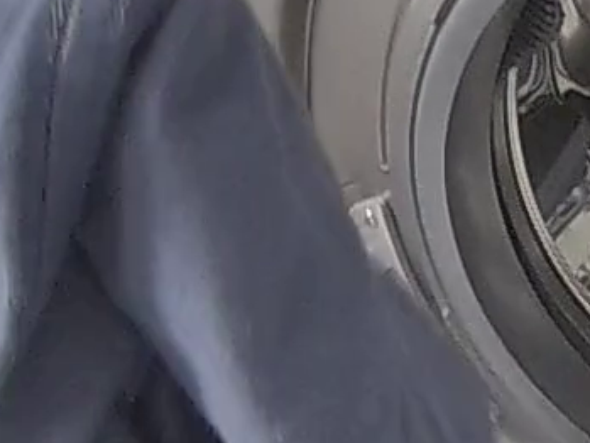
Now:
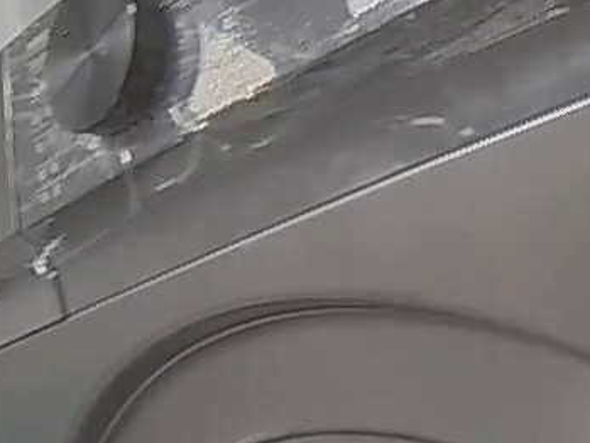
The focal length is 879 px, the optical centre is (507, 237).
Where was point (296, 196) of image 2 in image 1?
out of view
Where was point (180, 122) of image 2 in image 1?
out of view
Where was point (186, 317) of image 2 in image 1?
out of view
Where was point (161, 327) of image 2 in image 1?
out of view
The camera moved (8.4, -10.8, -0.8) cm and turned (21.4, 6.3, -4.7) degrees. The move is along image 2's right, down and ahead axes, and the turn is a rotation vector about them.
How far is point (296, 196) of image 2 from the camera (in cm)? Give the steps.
Same point in image 1: out of view, so can't triangulate
Depth by eye: about 27.6 cm
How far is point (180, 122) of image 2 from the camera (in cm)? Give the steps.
Same point in image 1: out of view, so can't triangulate
Depth by eye: about 28.5 cm
